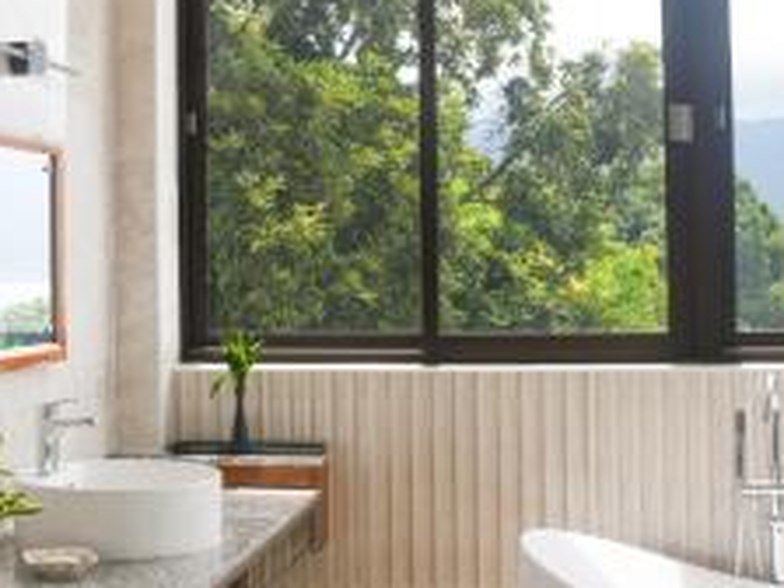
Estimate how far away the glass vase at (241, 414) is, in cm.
362.7
